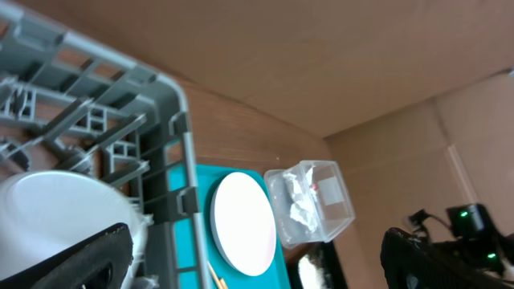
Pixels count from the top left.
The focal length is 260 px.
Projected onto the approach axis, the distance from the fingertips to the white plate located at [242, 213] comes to 31.8 centimetres.
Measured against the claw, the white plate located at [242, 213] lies left.
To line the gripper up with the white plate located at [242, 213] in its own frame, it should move 3.0 centimetres to the left and 26.2 centimetres down.
